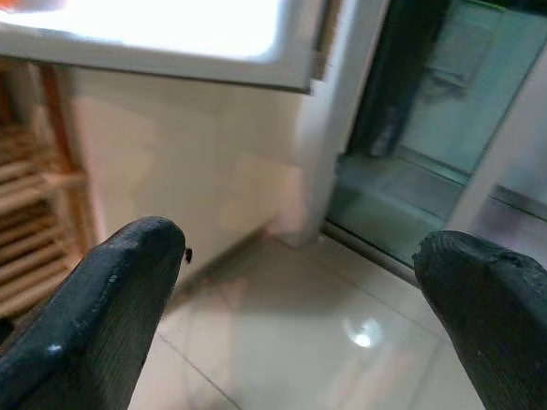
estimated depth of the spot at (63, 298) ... 6.2 cm
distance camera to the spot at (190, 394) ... 81.1 cm
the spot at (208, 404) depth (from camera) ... 80.5 cm
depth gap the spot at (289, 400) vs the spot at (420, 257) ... 73.2 cm
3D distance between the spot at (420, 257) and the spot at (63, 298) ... 8.3 cm
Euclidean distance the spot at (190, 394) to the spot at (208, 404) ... 4.4 cm
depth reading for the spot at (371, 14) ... 83.5 cm
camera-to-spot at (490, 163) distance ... 86.1 cm
